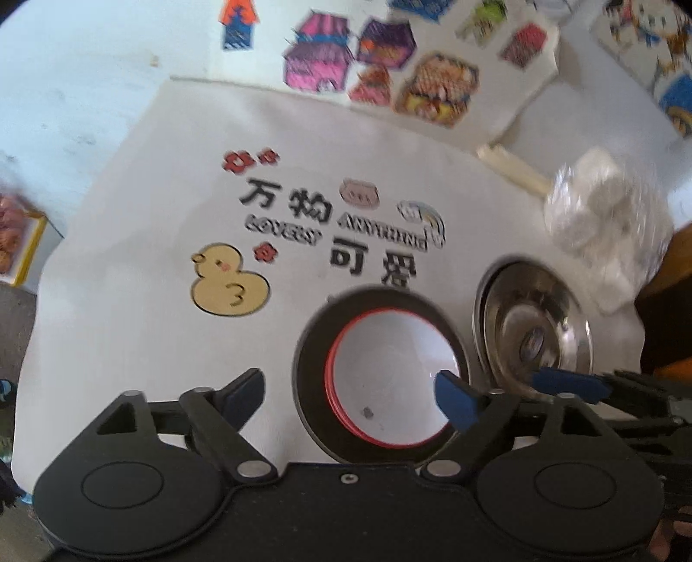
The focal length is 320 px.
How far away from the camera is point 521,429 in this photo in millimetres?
81

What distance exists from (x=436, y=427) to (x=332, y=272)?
15.2 centimetres

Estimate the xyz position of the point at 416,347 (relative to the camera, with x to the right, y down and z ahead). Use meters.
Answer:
(0.045, 0.033, 0.210)

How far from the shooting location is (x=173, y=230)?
0.249 metres

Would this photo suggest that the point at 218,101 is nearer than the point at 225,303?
No

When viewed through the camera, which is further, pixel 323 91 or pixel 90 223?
pixel 323 91

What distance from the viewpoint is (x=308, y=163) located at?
0.307 meters

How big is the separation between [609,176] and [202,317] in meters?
0.437

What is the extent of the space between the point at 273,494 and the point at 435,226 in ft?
1.013

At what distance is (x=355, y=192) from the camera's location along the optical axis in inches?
12.19

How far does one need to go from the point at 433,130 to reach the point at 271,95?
8.13 inches

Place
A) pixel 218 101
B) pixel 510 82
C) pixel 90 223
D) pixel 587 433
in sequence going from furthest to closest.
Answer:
1. pixel 218 101
2. pixel 510 82
3. pixel 90 223
4. pixel 587 433

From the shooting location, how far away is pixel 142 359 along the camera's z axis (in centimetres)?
21.0

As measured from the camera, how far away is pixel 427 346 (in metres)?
0.211

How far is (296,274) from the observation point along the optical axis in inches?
10.45

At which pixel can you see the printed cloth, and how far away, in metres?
[151, 302], 0.225 metres

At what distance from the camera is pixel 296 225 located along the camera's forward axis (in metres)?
0.281

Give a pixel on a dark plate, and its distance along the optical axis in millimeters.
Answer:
(312,381), 186 millimeters

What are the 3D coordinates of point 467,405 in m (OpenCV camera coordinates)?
(0.045, 0.041, 0.112)
